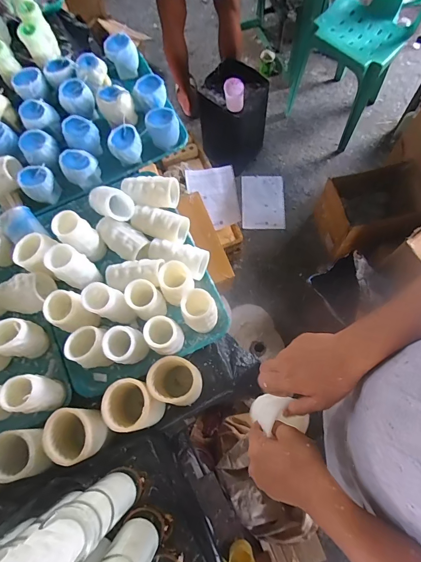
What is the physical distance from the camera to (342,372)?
0.376 meters

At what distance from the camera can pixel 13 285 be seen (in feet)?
2.237

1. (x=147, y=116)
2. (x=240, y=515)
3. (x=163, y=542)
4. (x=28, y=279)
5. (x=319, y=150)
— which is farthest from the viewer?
(x=319, y=150)

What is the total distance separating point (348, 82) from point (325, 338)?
5.956 ft

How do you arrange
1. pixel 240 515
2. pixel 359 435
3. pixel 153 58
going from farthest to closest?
1. pixel 153 58
2. pixel 240 515
3. pixel 359 435

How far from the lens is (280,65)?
1.797 metres

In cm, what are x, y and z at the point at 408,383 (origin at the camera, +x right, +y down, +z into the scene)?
(20.1, 10.4, 30.3)

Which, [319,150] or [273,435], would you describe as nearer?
[273,435]

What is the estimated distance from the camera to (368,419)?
1.111ft

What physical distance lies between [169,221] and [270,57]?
1.483 metres

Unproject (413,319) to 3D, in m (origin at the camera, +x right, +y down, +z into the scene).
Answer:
(0.240, 0.047, 0.362)

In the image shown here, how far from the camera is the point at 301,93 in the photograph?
1.769 meters

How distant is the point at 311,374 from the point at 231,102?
119.6 cm

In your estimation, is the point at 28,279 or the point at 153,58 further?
the point at 153,58

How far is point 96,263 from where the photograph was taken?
0.764 metres

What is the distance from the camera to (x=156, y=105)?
83.0cm

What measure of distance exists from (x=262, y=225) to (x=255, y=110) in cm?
44.5

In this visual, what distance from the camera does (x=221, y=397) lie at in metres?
0.648

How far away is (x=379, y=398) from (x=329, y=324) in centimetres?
106.6

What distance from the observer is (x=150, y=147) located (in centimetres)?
84.3

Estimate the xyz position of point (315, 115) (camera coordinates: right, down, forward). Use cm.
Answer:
(53.9, -81.5, 173.0)

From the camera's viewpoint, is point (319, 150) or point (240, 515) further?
point (319, 150)

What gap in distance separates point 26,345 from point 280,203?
48.80 inches
